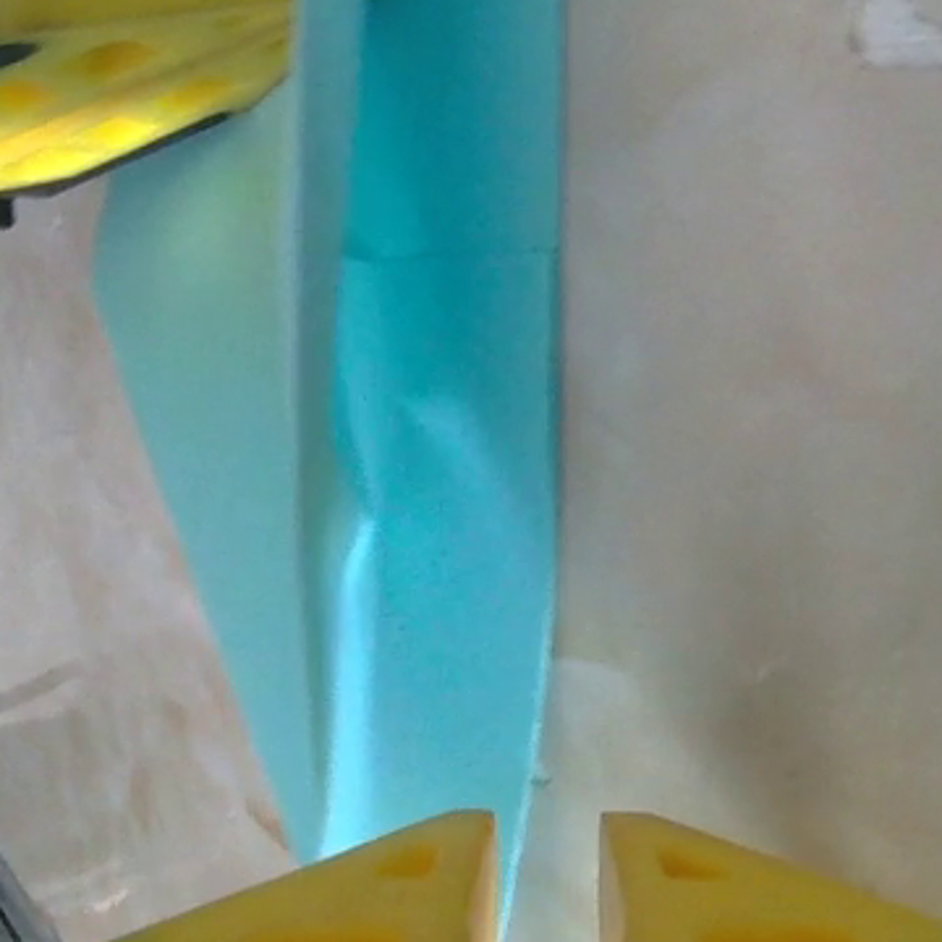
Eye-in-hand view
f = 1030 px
how much do we shift the wrist sideways to center the fingers on the turquoise sheet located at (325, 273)
Use millimeters. Use a full sentence. -> The left/right gap between the gripper fingers and the turquoise sheet measures 26 millimetres left.
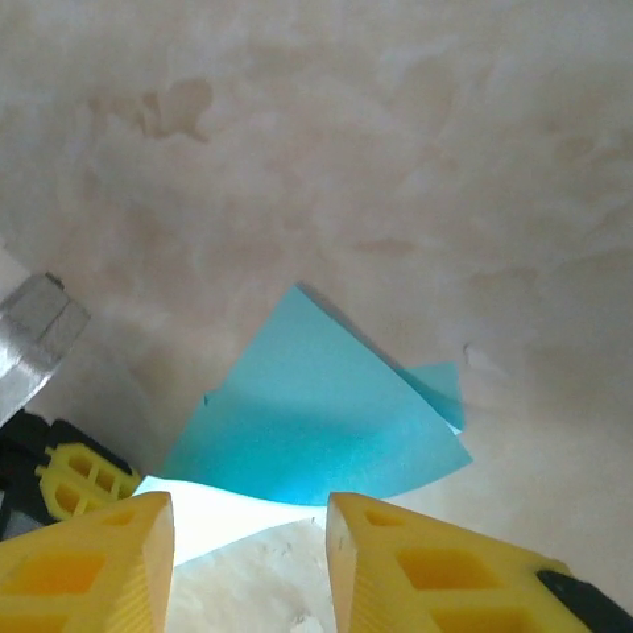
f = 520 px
how much do we shift the wrist sideways to center the fingers on the paper located at (310, 418)
Use millimeters. Use a full sentence. -> The left/right gap between the gripper fingers and the paper located at (310, 418) measures 22 millimetres right.
